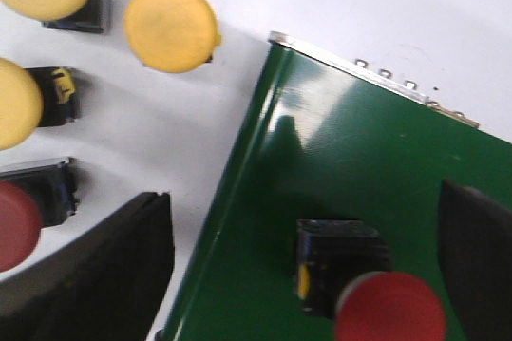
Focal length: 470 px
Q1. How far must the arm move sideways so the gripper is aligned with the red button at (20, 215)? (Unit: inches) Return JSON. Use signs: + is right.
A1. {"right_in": -4.4}

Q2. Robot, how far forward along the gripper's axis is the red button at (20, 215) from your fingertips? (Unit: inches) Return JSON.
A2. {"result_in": 2.6}

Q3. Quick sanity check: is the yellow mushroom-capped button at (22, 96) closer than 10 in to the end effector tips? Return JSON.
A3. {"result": true}

